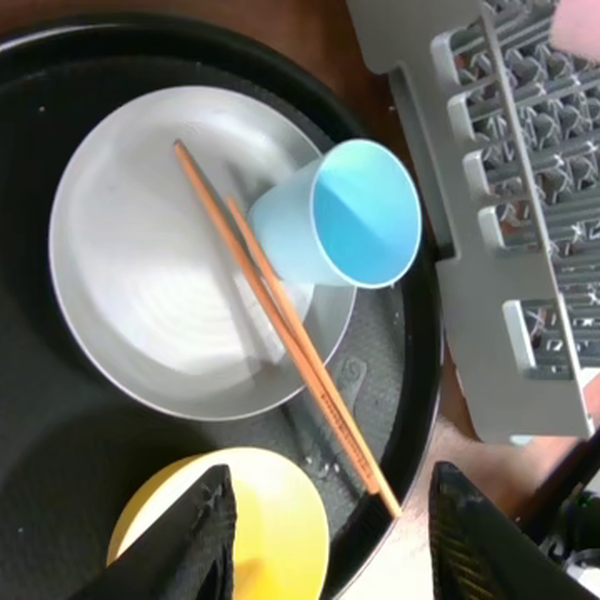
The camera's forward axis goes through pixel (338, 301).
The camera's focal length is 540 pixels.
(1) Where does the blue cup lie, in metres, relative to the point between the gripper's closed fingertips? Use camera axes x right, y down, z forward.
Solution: 0.002, -0.078, 0.214
